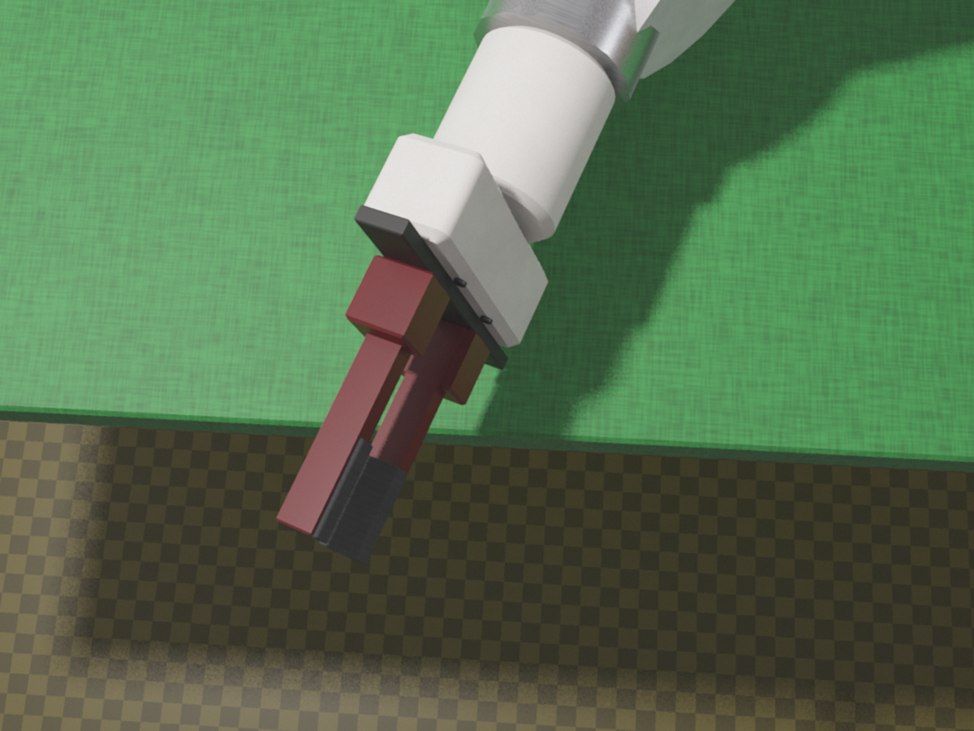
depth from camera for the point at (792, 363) approx. 20.4 inches
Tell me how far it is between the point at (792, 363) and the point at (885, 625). approx. 38.9 inches
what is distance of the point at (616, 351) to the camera approx. 20.5 inches
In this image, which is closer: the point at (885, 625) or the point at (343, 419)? the point at (343, 419)
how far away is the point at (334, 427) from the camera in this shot approx. 15.6 inches
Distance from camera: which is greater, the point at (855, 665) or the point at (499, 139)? the point at (855, 665)
